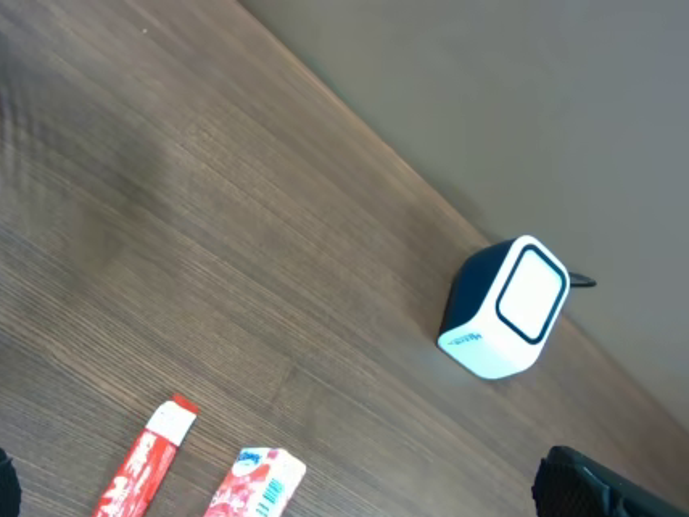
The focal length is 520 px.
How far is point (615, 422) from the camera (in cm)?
66.4
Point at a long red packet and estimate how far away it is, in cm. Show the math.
Location: (137, 480)
Endpoints: (111, 482), (149, 503)
Span in the image = sqrt((149 - 111)^2 + (503 - 482)^2) = 43 px
Physical span: about 2.8 cm
Depth = focal length * physical span / span in the image = 520 * 2.8 / 43 = 33.9 cm
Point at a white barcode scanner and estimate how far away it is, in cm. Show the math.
Location: (509, 290)
Endpoints: (468, 368), (539, 241)
Span in the image = sqrt((539 - 468)^2 + (368 - 241)^2) = 145 px
Physical span: about 14.1 cm
Depth = focal length * physical span / span in the image = 520 * 14.1 / 145 = 50.6 cm
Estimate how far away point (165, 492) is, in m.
0.349
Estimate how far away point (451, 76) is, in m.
0.485
